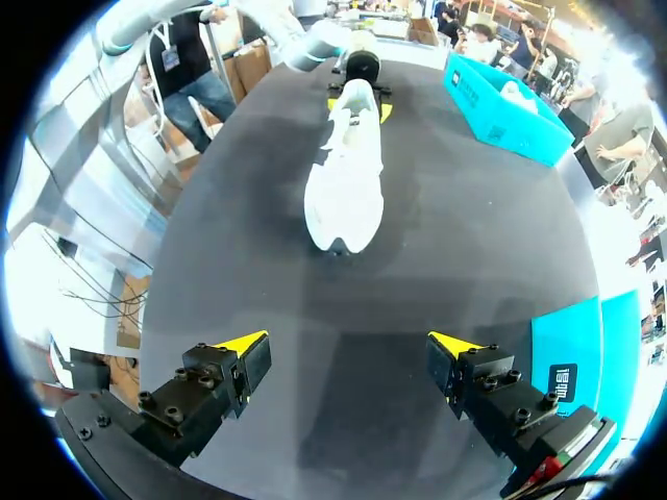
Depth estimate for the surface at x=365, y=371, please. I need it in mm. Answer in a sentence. The surface at x=365, y=371 sits 235 mm from the camera.
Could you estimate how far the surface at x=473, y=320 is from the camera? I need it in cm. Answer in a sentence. In this image, the depth of the surface at x=473, y=320 is roughly 25.5 cm.
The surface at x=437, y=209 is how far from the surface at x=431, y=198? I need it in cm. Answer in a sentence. The 3D distance between the surface at x=431, y=198 and the surface at x=437, y=209 comes to 2.3 cm.
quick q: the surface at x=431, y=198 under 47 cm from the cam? Yes.
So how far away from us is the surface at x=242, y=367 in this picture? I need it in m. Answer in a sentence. Looking through the camera, the surface at x=242, y=367 is about 0.078 m away.
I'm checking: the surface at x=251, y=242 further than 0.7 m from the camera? No.
